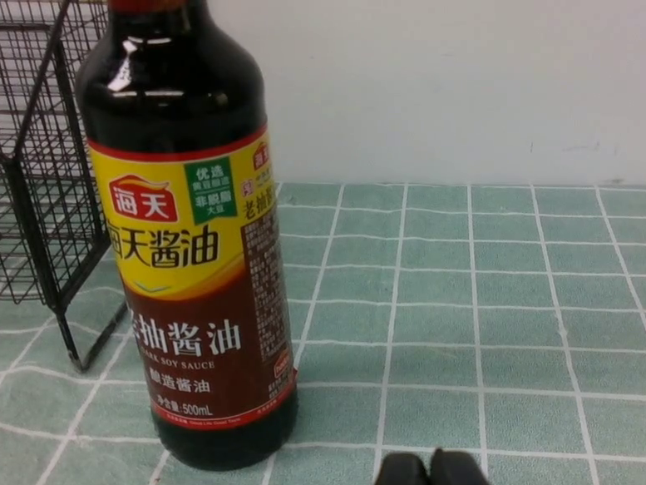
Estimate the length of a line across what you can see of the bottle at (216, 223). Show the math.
Physical span ≈ 5.7 cm
Edge pixels: (112, 248), (274, 210)
Span in pixels = √((274 - 112)² + (248 - 210)²) = 166 px
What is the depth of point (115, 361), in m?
0.388
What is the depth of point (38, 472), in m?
0.324
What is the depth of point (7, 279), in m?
0.444
